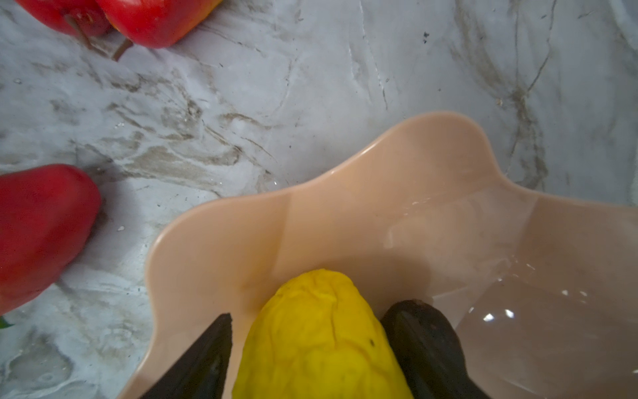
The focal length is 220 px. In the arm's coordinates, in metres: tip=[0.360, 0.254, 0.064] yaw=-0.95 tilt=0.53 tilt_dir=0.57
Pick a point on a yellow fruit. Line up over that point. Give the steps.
Yellow fruit: pixel (317, 351)
Spot straight below the gripper: (312, 325)
Offset right in the picture ~ 0.001 m
Offset up in the picture ~ 0.002 m
Picture right, in the arm's axes = (cos(yaw), sin(yaw)) = (cos(-0.95), sin(-0.95)) = (0.582, -0.813)
Picture up, in the arm's axes = (-sin(yaw), cos(yaw)) = (0.813, 0.582)
Move = offset right * picture right + offset up * picture up = 0.001 * (0.582, -0.813) + 0.002 * (0.813, 0.582) = (0.002, 0.000) m
Target = tip + move = (0.360, 0.254) + (0.002, 0.000) = (0.362, 0.254) m
Length of the move = sqrt(0.002**2 + 0.000**2) = 0.002 m
Lined up to begin with (within 0.02 m)? 0.002 < 0.02, so yes
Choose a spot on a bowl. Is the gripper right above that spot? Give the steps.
Bowl: pixel (415, 218)
Spot straight below the gripper: (312, 325)
Offset right in the picture ~ 0.051 m
Offset up in the picture ~ 0.042 m
Picture right, in the arm's axes = (cos(yaw), sin(yaw)) = (cos(-0.95), sin(-0.95)) = (0.582, -0.813)
Picture up, in the arm's axes = (-sin(yaw), cos(yaw)) = (0.813, 0.582)
Move = offset right * picture right + offset up * picture up = 0.051 * (0.582, -0.813) + 0.042 * (0.813, 0.582) = (0.064, -0.017) m
Target = tip + move = (0.360, 0.254) + (0.064, -0.017) = (0.424, 0.237) m
Length of the move = sqrt(0.064**2 + (-0.017)**2) = 0.066 m
Lined up (within 0.02 m)? 0.066 >= 0.02, so no
